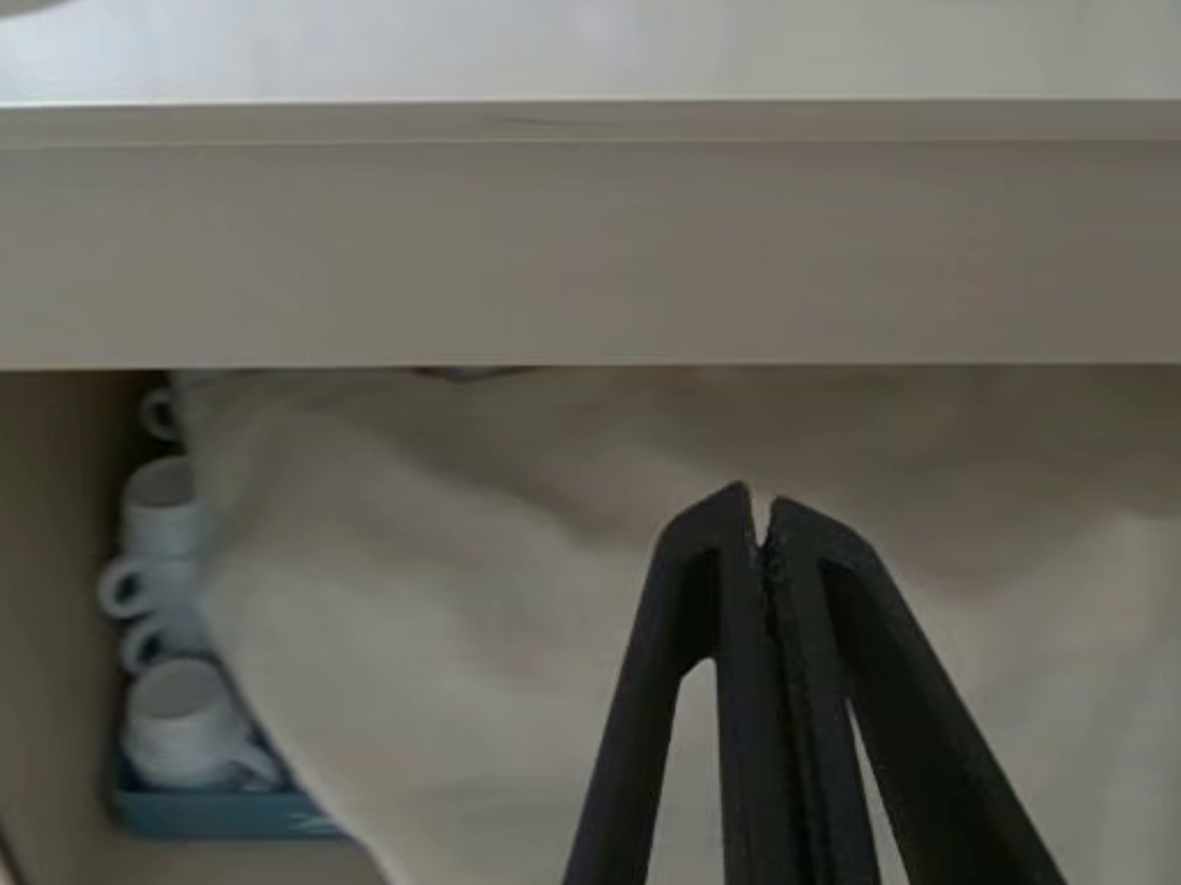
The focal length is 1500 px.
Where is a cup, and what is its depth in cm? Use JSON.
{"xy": [184, 732], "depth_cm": 83.9}
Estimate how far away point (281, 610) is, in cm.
79.6
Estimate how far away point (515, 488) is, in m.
0.805
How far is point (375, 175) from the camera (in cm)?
49.4
